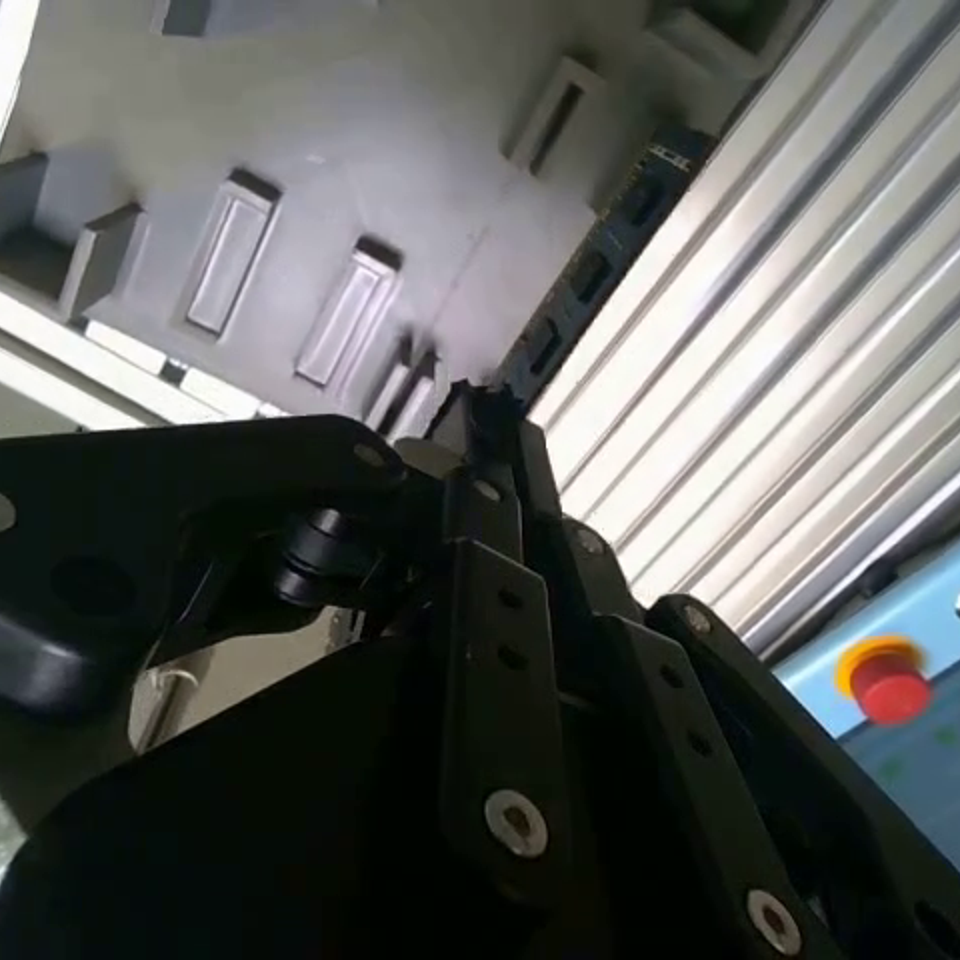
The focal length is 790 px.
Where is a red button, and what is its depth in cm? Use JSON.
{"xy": [891, 691], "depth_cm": 32.5}
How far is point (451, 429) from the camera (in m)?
0.156
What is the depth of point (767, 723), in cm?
9.9
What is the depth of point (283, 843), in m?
0.061
